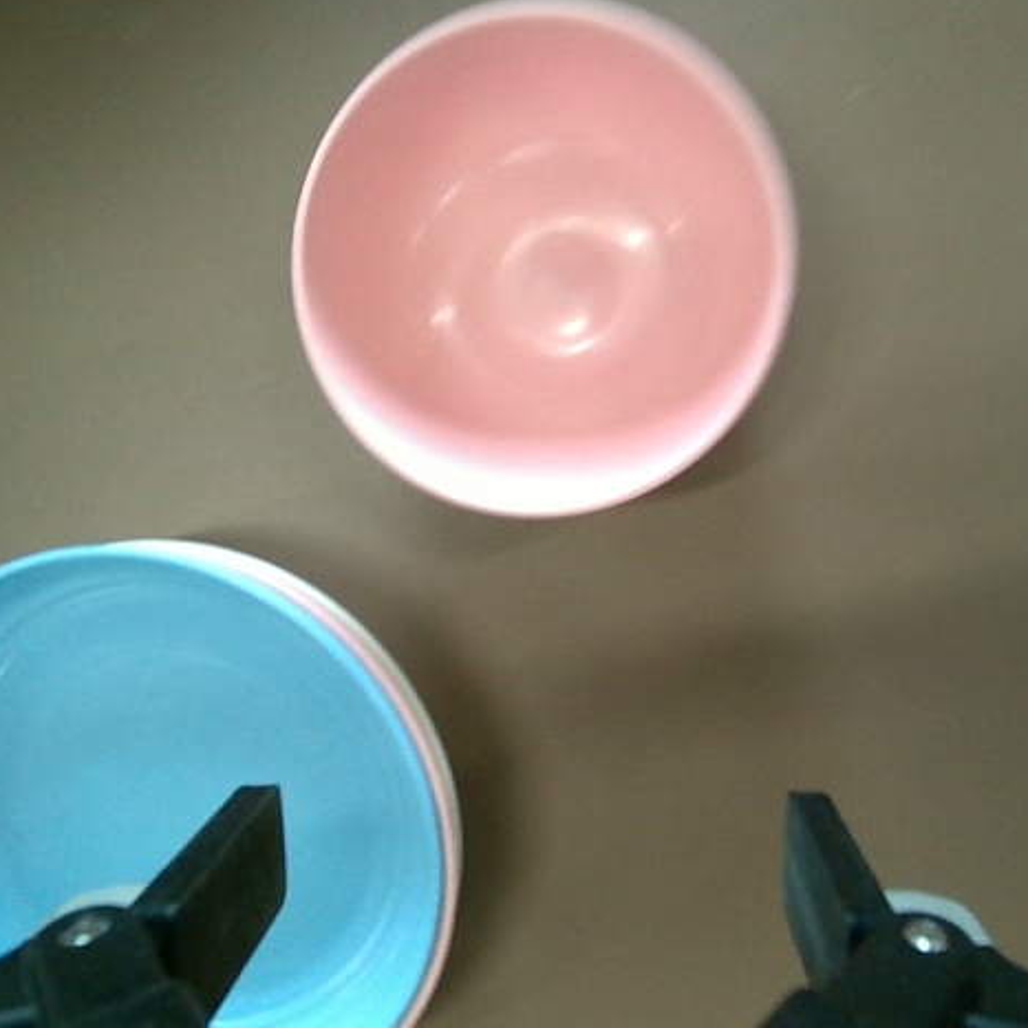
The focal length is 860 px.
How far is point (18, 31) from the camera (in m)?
0.297
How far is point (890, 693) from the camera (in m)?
0.285
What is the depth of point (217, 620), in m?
0.284
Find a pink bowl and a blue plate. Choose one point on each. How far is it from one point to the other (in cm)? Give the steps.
Pink bowl: at (545, 221), depth ≈ 27.2 cm
Blue plate: at (91, 695), depth ≈ 29.4 cm
Gap across the image ≈ 22.4 cm
Depth gap = 29.4 - 27.2 = 2.2 cm
Distance = √(gap across the image² + depth gap²) = √(22.4² + 2.2²) = 22.5 cm
